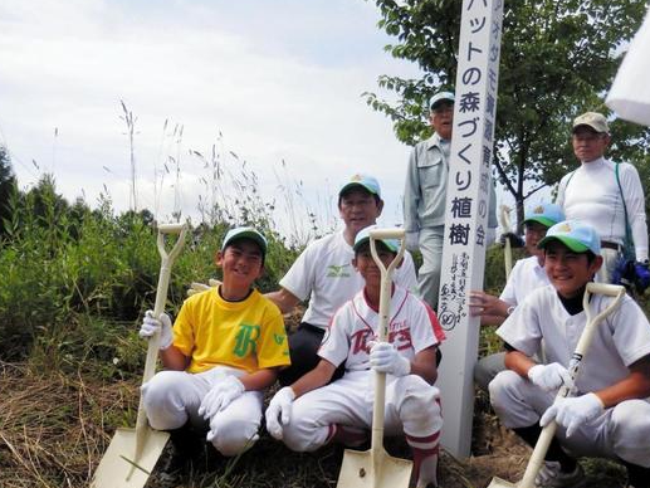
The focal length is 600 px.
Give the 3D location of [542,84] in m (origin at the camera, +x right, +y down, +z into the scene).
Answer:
(2.57, -1.88, 7.07)

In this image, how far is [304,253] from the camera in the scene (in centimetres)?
370

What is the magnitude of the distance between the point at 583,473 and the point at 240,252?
2.11 m

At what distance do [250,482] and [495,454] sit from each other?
4.59 ft

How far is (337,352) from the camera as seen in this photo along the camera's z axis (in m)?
3.15

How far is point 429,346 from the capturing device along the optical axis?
10.1 feet

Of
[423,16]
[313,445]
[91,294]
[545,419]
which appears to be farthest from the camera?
[423,16]

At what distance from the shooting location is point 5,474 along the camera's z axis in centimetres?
314

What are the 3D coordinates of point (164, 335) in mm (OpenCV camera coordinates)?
(-844, 479, 3200)

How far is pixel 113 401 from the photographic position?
3688mm

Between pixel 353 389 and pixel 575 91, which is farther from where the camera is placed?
pixel 575 91

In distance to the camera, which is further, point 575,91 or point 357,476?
point 575,91

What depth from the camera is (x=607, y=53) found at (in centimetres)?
731

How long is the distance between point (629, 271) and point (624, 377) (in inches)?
47.9

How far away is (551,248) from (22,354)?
3433 millimetres

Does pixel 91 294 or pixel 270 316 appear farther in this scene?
pixel 91 294

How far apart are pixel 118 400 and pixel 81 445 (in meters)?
0.36

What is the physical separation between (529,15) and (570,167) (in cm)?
316

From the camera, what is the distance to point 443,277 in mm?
3584

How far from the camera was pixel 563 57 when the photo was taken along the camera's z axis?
23.1ft

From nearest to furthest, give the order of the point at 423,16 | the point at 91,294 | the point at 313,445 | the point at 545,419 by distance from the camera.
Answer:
the point at 545,419, the point at 313,445, the point at 91,294, the point at 423,16

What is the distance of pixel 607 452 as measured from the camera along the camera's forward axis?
2690 millimetres

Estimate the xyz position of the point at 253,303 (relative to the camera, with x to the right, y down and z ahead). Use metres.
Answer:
(-0.40, 0.33, 3.35)
